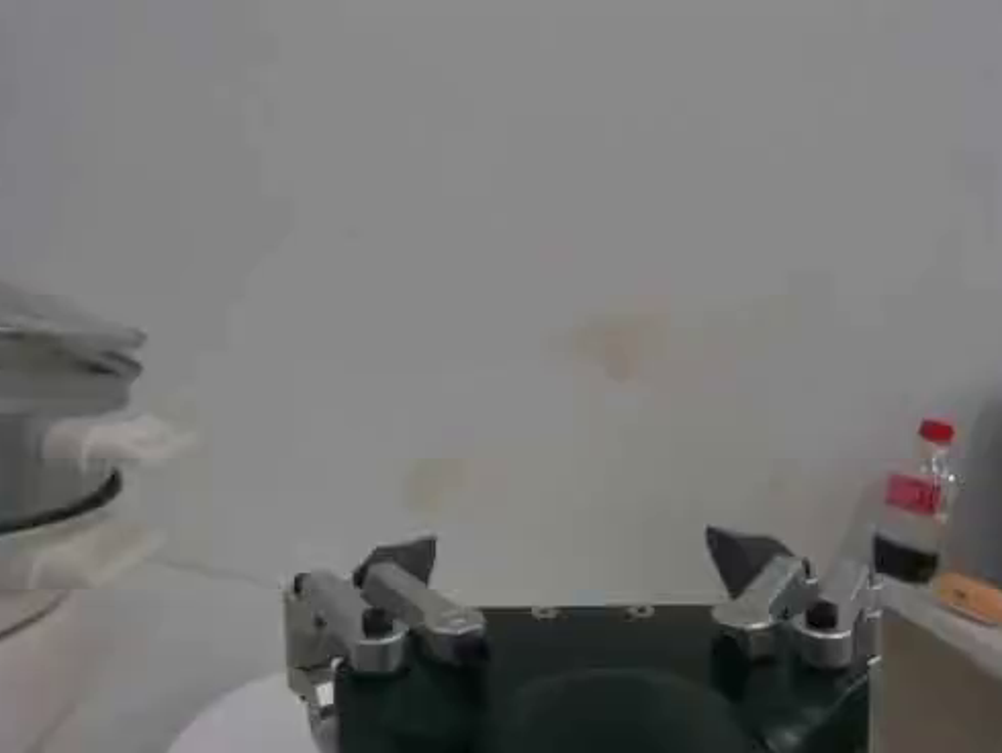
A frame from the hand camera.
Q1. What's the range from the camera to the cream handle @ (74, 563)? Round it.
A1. approx. 12 inches

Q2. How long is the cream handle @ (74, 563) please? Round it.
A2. approx. 3 inches

